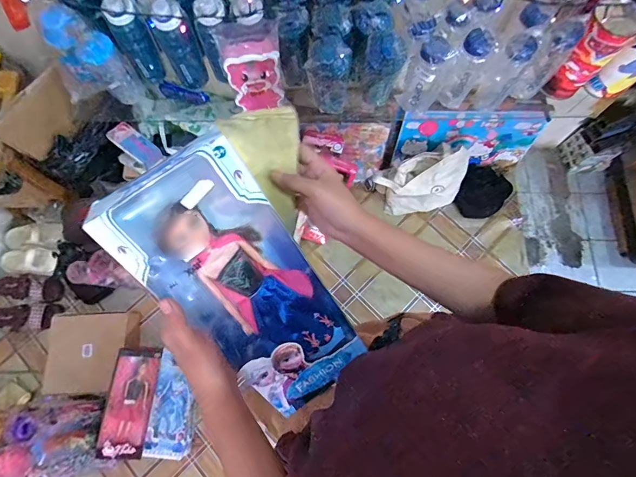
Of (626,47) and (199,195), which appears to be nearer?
(199,195)

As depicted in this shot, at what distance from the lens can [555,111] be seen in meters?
1.17

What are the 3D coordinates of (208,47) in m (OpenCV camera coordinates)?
(-0.256, -0.446, 0.858)

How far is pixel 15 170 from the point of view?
110.7 cm

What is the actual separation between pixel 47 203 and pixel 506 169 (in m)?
1.66

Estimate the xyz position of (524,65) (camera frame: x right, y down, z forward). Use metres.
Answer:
(0.434, -0.364, 0.781)

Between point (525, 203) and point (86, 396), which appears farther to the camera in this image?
point (525, 203)

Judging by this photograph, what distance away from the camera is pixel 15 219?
1.41 metres

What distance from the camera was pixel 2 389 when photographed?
1260 millimetres

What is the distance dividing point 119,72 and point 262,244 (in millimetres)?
721

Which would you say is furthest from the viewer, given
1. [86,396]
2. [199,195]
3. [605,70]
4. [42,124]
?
[86,396]

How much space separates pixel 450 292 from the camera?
418 millimetres

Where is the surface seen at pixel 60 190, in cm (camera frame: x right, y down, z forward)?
(-90.1, -16.7, 127.7)

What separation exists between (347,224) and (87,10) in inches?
30.73

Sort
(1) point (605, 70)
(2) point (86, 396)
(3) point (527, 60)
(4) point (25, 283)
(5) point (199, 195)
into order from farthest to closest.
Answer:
(4) point (25, 283) → (2) point (86, 396) → (1) point (605, 70) → (3) point (527, 60) → (5) point (199, 195)

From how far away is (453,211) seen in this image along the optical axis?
1.46 metres

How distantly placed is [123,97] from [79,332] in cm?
81.5

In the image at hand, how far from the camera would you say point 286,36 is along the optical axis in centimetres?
80.8

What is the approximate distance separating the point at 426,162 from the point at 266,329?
106.2cm

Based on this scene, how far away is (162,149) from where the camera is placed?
3.841 feet

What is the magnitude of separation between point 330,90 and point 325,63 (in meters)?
0.09

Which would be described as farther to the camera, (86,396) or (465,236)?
(465,236)

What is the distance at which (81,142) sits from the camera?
43.43 inches
